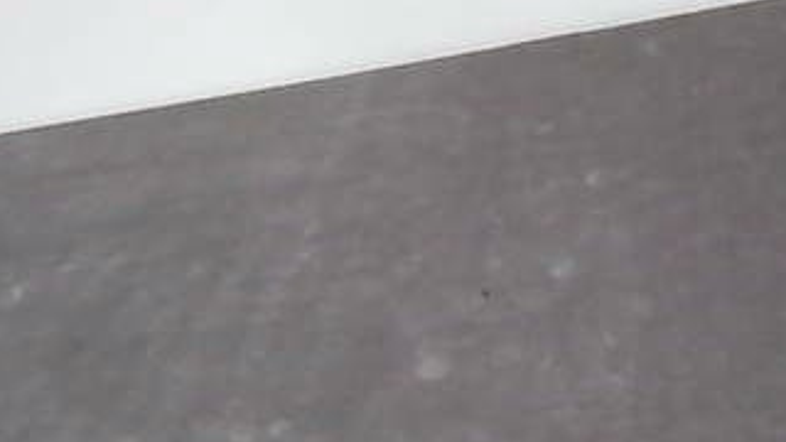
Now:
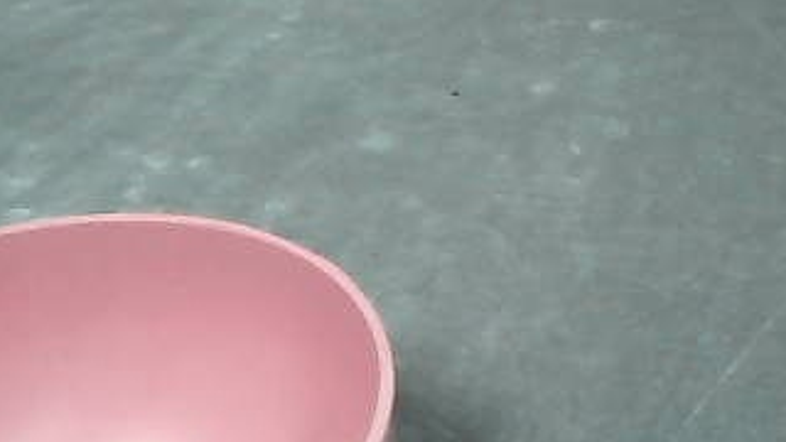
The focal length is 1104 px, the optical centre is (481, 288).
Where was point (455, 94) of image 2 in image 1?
[485, 294]
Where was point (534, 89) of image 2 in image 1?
[555, 273]
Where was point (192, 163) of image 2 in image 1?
[274, 430]
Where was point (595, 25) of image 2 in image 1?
[592, 180]
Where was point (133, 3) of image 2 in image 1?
[165, 242]
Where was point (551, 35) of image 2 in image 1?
[554, 201]
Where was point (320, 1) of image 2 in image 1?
[333, 202]
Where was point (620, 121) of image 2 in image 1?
[641, 297]
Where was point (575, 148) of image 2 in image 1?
[609, 338]
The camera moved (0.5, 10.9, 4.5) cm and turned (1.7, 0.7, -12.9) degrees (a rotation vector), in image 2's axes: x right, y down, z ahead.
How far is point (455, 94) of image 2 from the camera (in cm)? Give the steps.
Same point in image 1: (485, 294)
Lens distortion: small
Corrected for the turn = (485, 294) rotated by (-1.7, -0.7, 12.9) degrees = (467, 326)
Shift in y = 326 − 94 = 232 px
Pixels from centre = 326 − 288 = 38 px
Depth = (focal length × move down − pixels from centre × move ahead) ÷ shift = (1104 × 10.9 − 38 × 4.5) ÷ 232 = (12033.6 − 171) ÷ 232 = 11862.6 ÷ 232 = 51.1 cm
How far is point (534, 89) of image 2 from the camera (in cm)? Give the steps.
Same point in image 1: (555, 273)
Lens distortion: small
Corrected for the turn = (555, 273) rotated by (-1.7, -0.7, 12.9) degrees = (539, 321)
Shift in y = 321 − 89 = 232 px
Pixels from centre = 321 − 288 = 33 px
Depth = (focal length × move down − pixels from centre × move ahead) ÷ shift = (1104 × 10.9 − 33 × 4.5) ÷ 232 = (12033.6 − 148.5) ÷ 232 = 11885.1 ÷ 232 = 51.2 cm
